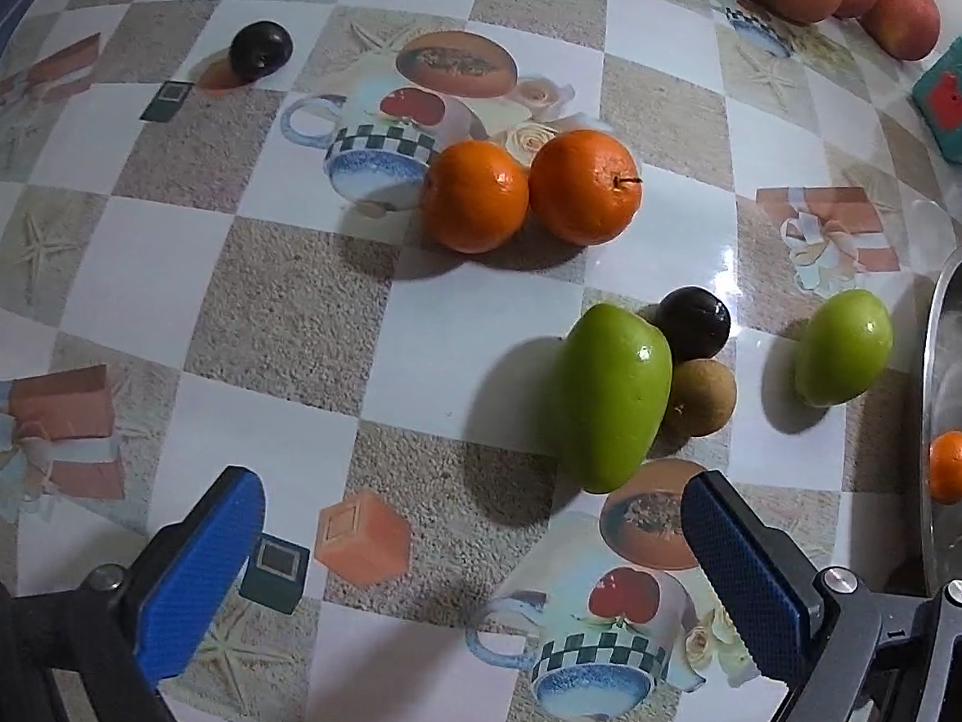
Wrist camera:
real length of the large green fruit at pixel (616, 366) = 5 centimetres
